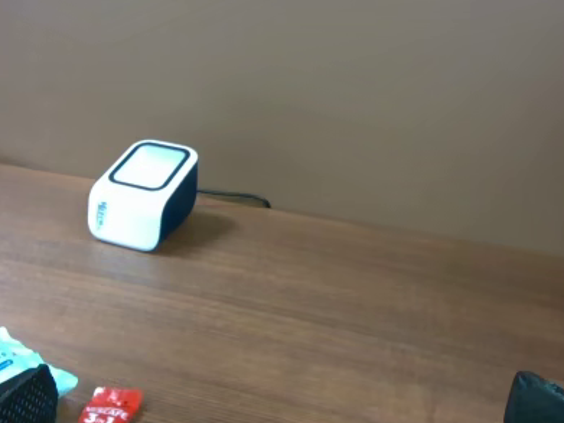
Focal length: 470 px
### Zoomed in at the bottom of this image and scrolling up, which of the white barcode scanner or the red stick sachet at x=110, y=409 comes into view first?
The red stick sachet.

### Turn the image upside down: which of the red stick sachet at x=110, y=409 or the white barcode scanner would now appear higher?
The red stick sachet.

### For an observer way out past the red stick sachet at x=110, y=409 and the white barcode scanner, facing the camera, which would be the background object, the red stick sachet at x=110, y=409 or the white barcode scanner?
The red stick sachet.

